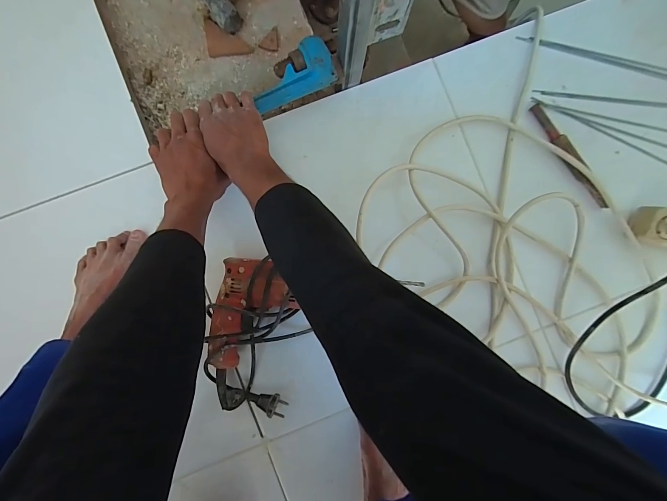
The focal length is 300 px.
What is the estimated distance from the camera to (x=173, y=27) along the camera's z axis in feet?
1.888

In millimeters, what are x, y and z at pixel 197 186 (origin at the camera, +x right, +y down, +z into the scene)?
(-171, -80, 382)

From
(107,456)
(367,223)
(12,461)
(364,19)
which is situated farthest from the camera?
(367,223)

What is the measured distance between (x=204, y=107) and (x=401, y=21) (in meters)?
0.299

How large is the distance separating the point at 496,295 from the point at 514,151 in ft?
0.804

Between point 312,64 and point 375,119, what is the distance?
133mm

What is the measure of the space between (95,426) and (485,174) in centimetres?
59.5

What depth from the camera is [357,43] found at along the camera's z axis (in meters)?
0.417

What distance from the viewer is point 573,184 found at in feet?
1.643

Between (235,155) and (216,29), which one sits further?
(216,29)

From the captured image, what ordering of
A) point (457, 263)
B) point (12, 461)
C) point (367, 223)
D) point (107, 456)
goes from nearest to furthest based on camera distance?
point (12, 461), point (107, 456), point (457, 263), point (367, 223)

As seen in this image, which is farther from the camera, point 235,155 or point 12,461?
point 235,155

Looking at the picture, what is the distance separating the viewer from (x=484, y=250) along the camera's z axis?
1.711ft

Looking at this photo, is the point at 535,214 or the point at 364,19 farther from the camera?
the point at 535,214

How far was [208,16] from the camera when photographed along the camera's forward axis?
0.553m

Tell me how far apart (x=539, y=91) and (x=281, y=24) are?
48.7 centimetres

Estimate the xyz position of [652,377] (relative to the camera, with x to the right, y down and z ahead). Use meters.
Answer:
(0.536, 0.212, 0.510)

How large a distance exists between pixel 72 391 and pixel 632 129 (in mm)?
860

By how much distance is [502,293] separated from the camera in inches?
19.65

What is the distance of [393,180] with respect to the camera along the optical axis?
0.535 meters

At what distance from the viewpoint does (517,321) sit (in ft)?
1.633

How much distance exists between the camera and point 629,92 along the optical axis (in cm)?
54.7

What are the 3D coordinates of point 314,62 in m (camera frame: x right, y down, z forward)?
(-0.029, -0.285, 0.461)
